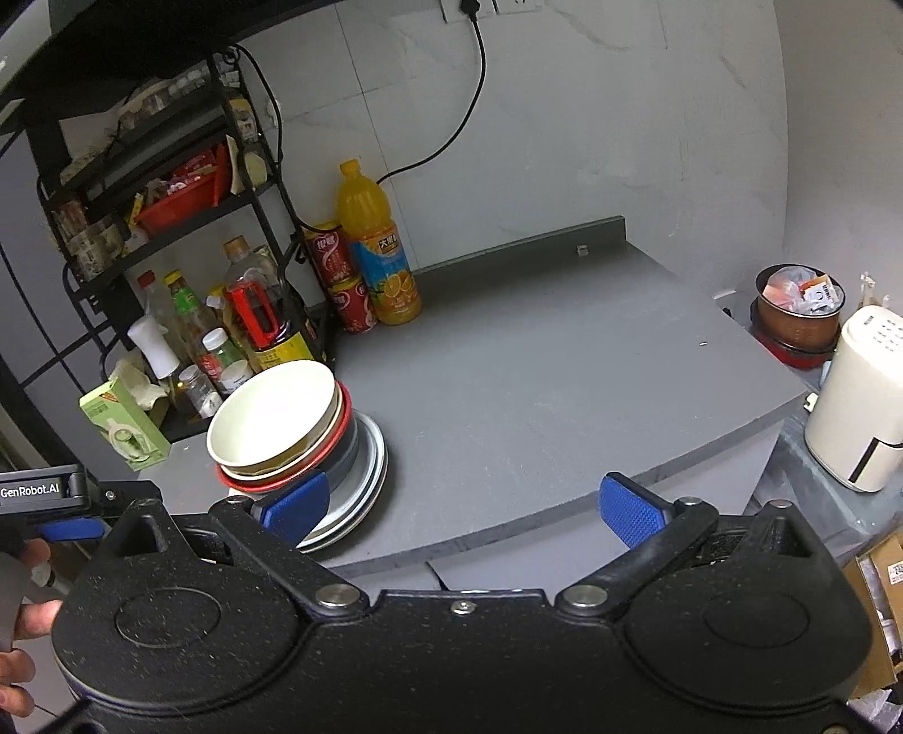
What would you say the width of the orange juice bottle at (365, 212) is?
About 77 millimeters.
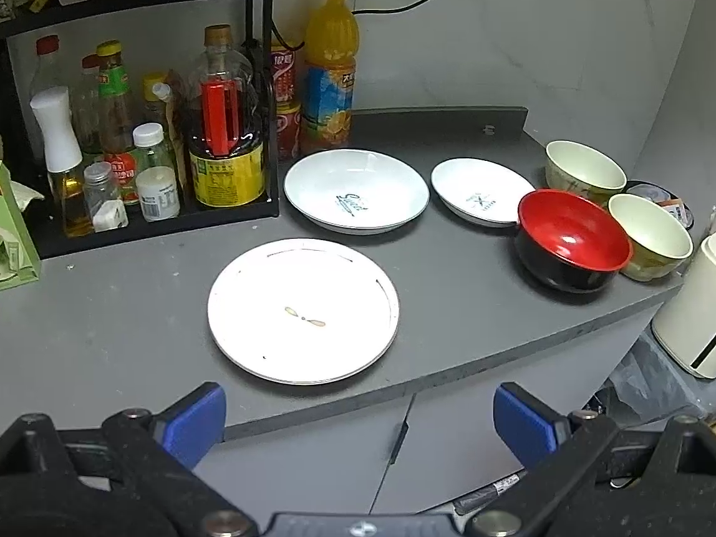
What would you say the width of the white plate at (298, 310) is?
About 195 millimeters.
